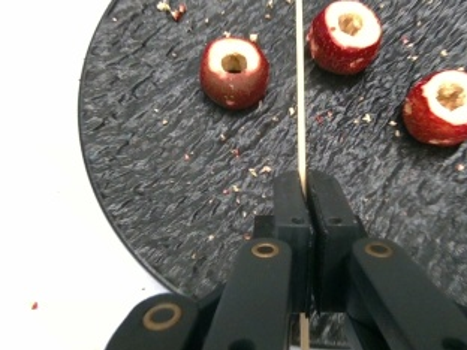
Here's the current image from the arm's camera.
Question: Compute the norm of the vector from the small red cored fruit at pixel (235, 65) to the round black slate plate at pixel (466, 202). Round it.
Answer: 11 cm

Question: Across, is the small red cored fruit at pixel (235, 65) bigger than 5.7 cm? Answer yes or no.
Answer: no

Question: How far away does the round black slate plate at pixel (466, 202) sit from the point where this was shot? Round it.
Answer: 13 cm

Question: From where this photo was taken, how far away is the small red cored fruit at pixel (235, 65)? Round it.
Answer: 14 cm

